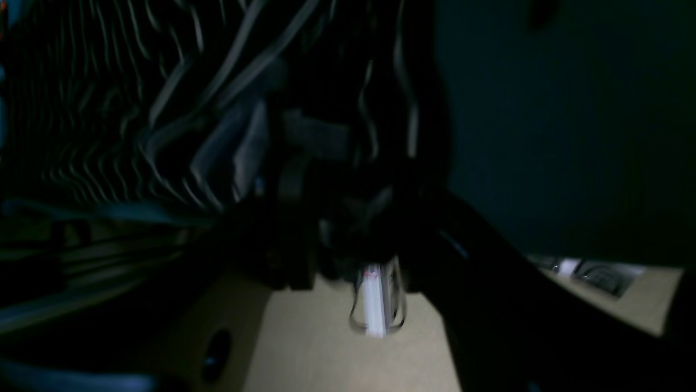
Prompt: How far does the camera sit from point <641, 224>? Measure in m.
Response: Roughly 0.132 metres.

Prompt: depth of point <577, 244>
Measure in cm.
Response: Roughly 14.3 centimetres.

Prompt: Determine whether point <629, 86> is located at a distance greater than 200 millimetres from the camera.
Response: No.

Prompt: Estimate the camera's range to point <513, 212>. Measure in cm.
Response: Roughly 15.4 centimetres.

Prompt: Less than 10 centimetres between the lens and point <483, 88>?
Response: No.

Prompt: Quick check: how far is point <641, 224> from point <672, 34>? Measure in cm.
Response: Roughly 7.7 centimetres.

